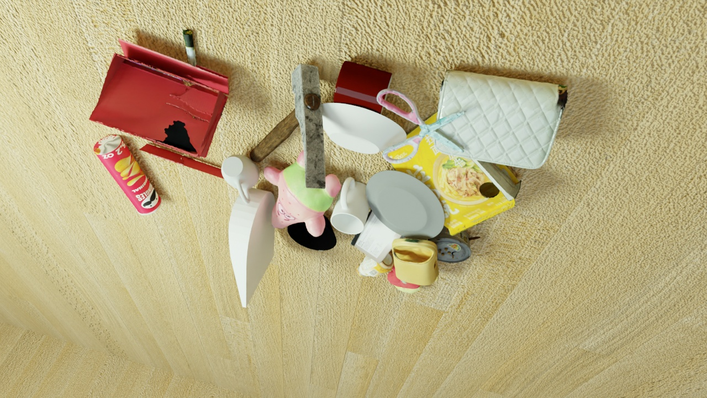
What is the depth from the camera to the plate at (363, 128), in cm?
91.4
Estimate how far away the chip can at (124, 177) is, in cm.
125.3
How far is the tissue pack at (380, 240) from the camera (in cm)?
117.5
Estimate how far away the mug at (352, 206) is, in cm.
109.0
